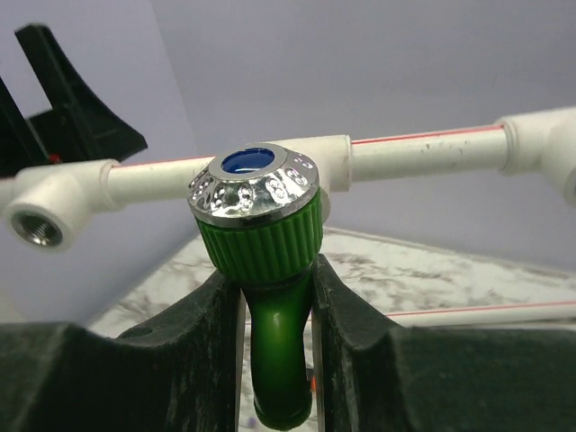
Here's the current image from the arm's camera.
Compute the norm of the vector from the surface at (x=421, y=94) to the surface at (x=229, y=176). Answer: About 57.5 centimeters, straight-line.
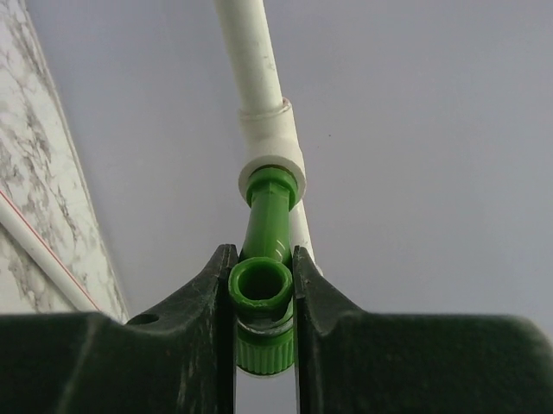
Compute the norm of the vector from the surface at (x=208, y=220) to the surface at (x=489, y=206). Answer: About 56.7 centimeters, straight-line.
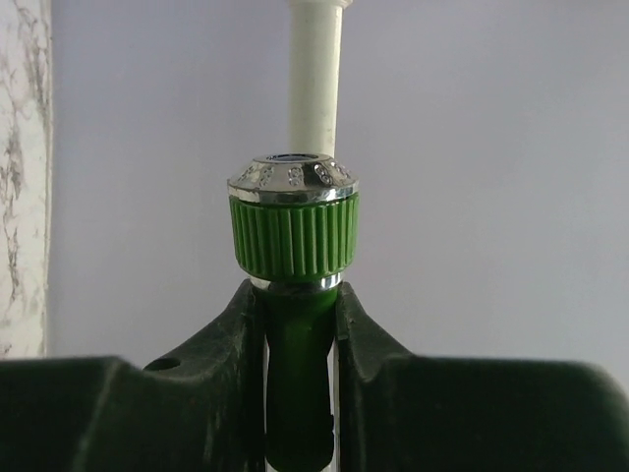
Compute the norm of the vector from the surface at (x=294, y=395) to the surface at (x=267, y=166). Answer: About 6.9 centimeters, straight-line.
